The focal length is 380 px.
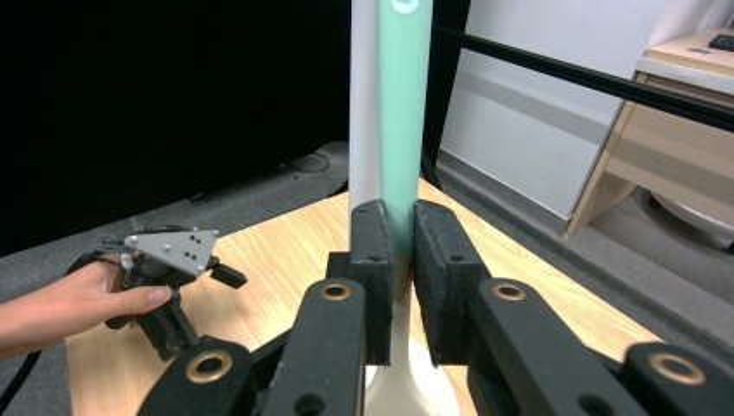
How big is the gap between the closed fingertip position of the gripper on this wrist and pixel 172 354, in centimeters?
34.5

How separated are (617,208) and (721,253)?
389mm

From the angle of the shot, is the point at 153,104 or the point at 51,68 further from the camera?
the point at 153,104

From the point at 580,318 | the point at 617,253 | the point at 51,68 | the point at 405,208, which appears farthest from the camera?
the point at 617,253

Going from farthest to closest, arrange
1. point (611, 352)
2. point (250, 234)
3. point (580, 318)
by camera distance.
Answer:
1. point (250, 234)
2. point (580, 318)
3. point (611, 352)

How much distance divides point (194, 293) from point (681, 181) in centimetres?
142.0

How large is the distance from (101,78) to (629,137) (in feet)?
5.677

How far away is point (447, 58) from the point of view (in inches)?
56.74

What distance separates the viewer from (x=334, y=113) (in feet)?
6.003

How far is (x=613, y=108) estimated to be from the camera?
1239 millimetres

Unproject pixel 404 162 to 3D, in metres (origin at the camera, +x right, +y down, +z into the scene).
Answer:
(0.009, -0.011, 0.094)

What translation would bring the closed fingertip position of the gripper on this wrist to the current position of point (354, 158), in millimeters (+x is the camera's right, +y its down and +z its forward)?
(-15, -32, 85)

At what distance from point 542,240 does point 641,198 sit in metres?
0.680

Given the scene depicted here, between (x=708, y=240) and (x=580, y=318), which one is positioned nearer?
(x=580, y=318)

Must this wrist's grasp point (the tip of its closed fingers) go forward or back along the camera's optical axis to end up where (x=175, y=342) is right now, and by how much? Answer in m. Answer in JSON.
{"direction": "forward", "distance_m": 0.254}

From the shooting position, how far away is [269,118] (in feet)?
5.329

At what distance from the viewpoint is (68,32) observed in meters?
1.069

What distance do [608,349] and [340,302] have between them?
1.688ft

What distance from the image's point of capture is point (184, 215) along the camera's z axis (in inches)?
61.51

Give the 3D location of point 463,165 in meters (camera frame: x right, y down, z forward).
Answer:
(0.473, -0.205, 1.842)

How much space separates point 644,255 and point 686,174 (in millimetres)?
426

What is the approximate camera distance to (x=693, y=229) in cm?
161.2

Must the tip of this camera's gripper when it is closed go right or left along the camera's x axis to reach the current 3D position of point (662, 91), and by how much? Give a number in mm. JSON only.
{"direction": "right", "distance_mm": 698}

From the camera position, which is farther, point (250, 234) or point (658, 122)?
point (658, 122)

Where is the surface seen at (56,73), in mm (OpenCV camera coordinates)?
(-915, -395, 1102)

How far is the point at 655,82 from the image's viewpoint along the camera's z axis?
1109 millimetres

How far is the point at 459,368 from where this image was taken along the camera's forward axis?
1.401ft
